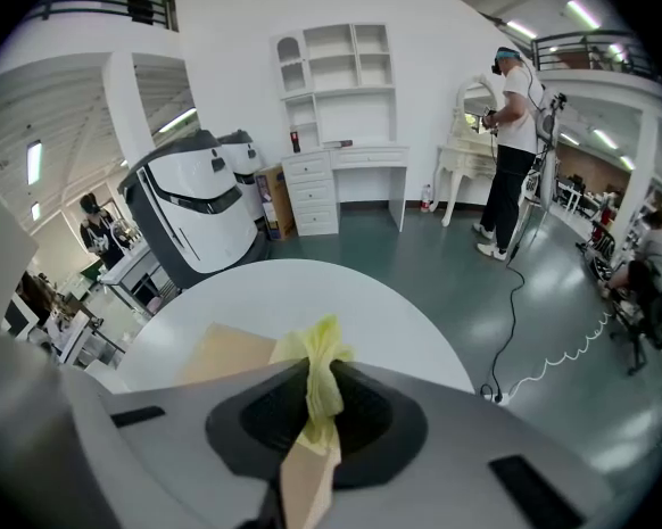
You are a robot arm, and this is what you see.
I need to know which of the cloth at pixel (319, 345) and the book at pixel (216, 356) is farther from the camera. The book
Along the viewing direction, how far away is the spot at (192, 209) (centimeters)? Approx. 78.2 cm
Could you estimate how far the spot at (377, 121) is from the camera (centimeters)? Approx. 141.6 cm
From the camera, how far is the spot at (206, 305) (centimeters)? Approx. 23.7 cm
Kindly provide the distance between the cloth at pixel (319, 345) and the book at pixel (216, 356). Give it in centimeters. Approx. 10.7 cm
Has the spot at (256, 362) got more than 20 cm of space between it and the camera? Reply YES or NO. NO
